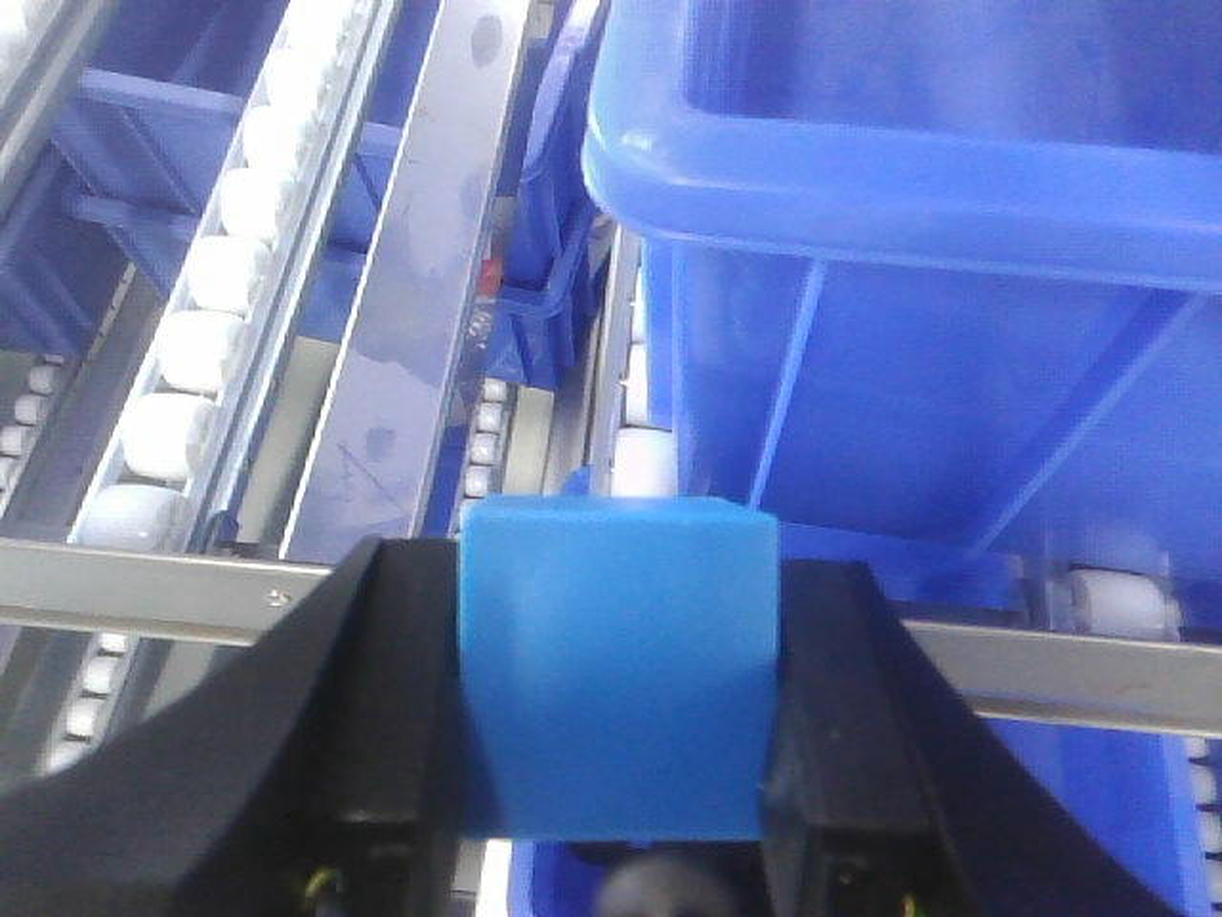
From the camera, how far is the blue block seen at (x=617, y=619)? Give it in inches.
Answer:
Maybe 3.9 in.
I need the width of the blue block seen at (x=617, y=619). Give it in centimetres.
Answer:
Looks like 3.3 cm.
